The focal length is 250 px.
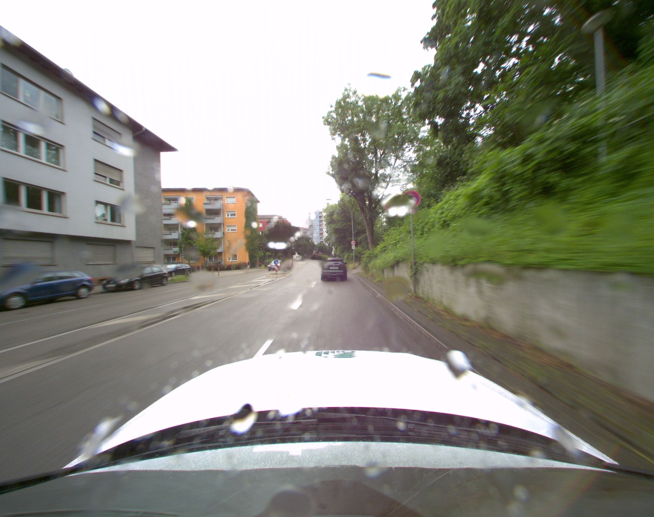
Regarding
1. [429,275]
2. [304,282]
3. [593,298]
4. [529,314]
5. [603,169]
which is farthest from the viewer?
[304,282]

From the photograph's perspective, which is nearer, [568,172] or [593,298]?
[593,298]

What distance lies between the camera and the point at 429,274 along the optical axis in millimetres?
7057

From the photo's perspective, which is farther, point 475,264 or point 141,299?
point 141,299

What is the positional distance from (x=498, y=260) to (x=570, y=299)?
1.20m

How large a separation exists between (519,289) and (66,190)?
23.4 metres

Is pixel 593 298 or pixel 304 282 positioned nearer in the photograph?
pixel 593 298

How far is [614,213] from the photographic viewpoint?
325cm

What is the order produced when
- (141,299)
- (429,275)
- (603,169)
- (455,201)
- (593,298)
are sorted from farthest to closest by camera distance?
(141,299), (455,201), (429,275), (603,169), (593,298)

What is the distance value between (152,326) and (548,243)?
25.6 feet

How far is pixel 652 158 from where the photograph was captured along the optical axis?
3.26m

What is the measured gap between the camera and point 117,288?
1491cm

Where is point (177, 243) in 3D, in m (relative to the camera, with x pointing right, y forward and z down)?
(-31.20, 52.10, -3.13)

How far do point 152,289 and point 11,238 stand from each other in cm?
719

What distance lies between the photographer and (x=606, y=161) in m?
3.85

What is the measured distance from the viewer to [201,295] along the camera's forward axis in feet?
34.9

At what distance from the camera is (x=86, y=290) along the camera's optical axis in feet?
41.0

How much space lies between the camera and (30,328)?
6.09 m

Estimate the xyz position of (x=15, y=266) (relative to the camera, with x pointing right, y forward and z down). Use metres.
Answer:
(-16.67, 13.51, 0.44)

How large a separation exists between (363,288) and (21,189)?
22.1 meters

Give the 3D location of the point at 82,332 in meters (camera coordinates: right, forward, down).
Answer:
(-5.33, 5.48, 1.59)

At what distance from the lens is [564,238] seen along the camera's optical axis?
3.11 m

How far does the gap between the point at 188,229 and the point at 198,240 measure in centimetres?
663
